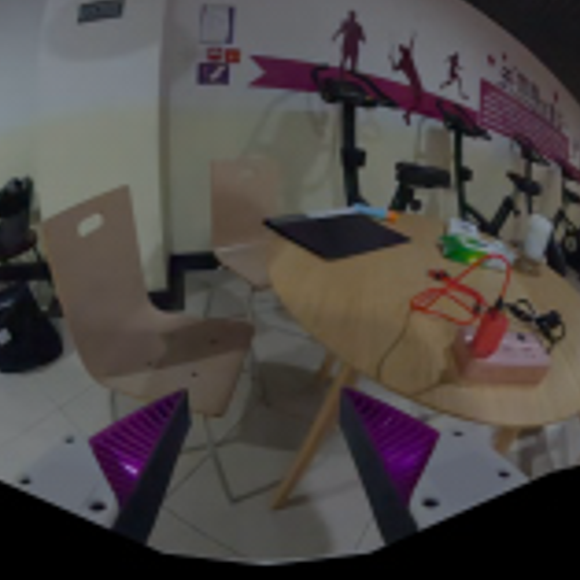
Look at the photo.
**Question:** How far would I have to move to get from the wooden chair located at x=120, y=297 to the round wooden table located at x=371, y=312 in a straight line?
**Answer:** It's about 71.2 centimeters.

**Question:** Which one is more distant from the lens: the wooden chair located at x=120, y=297 or the round wooden table located at x=371, y=312?
**Answer:** It would be the wooden chair.

**Question:** Pixel x=323, y=493 and the white back wall located at x=149, y=83: which one is nearer to the camera?
**Answer:** Pixel x=323, y=493.

**Question:** Tell me how far into the scene pixel x=507, y=131 sits, measured from the camera.
**Answer:** That's 252.8 centimeters.

**Question:** Is the distance from the camera to pixel x=145, y=160 greater than the distance to pixel x=467, y=46?
**Answer:** nope

**Question:** What depth would a depth sensor at the camera report for pixel x=260, y=60?
**Answer:** It's roughly 167.5 centimeters from the lens.

**Question:** I need to know which is nearer the camera, pixel x=97, y=72 or pixel x=326, y=275.
**Answer:** Pixel x=326, y=275 is closest.

